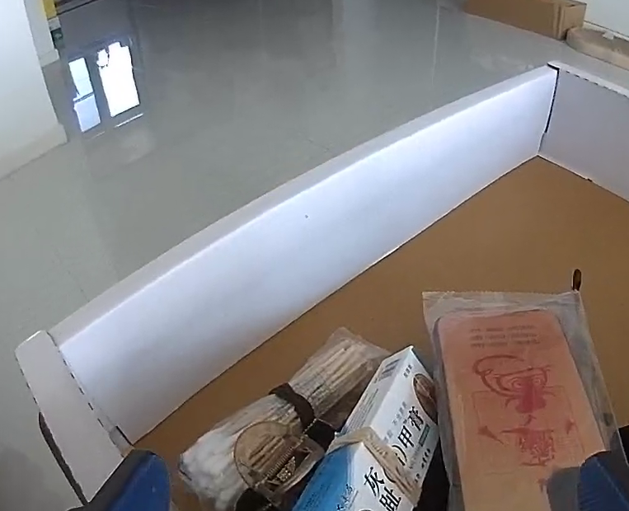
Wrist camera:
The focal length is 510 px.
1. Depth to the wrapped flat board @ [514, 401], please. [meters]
0.220
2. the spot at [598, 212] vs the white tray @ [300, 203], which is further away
spot at [598, 212]
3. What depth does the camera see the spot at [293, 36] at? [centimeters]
253.3
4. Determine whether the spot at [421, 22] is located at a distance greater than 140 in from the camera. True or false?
false
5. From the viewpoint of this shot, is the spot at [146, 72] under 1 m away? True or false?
false
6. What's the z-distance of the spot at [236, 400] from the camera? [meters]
0.288
